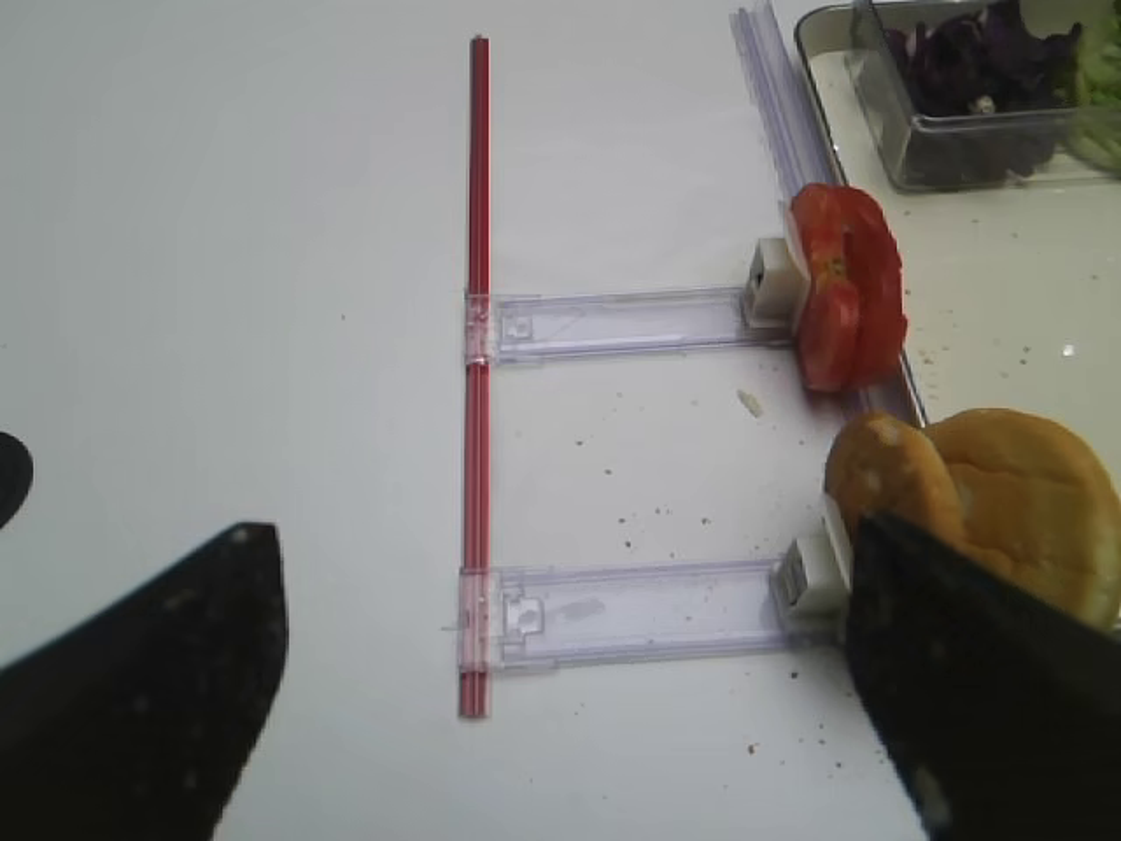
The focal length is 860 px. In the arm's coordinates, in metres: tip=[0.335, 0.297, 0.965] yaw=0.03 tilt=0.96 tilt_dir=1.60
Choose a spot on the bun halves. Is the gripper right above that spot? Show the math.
Bun halves: pixel (981, 500)
Going straight down, the gripper lands at: (563, 799)
Offset right in the image ~ 0.137 m
Offset up in the image ~ 0.077 m
Image right, in the arm's axes = (cos(yaw), sin(yaw)) = (cos(0.03), sin(0.03)) = (1.000, 0.030)
Image up, in the arm's axes = (-sin(yaw), cos(yaw)) = (-0.030, 1.000)
Move = offset right * image right + offset up * image up = 0.137 * (1.000, 0.030) + 0.077 * (-0.030, 1.000) = (0.135, 0.081) m
Target = tip + move = (0.335, 0.297) + (0.135, 0.081) = (0.470, 0.378) m
Length of the move = sqrt(0.135**2 + 0.081**2) = 0.157 m
Lined up (within 0.02 m)? 0.157 >= 0.02, so no
